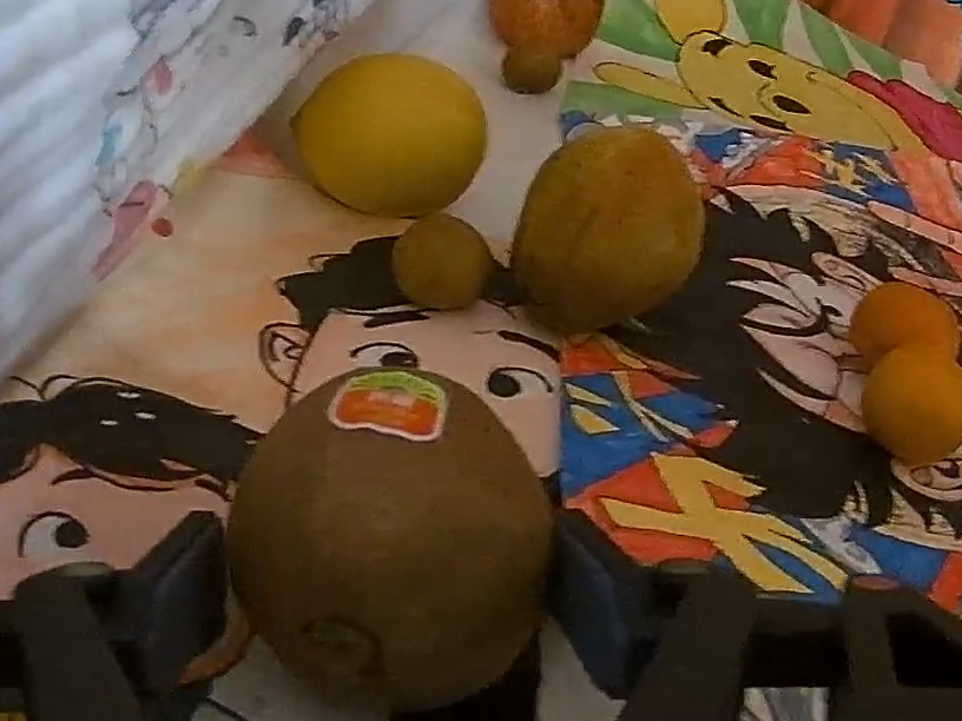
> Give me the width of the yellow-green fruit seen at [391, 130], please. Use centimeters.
6 centimeters.
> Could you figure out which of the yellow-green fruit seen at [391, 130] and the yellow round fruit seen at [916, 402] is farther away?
The yellow-green fruit.
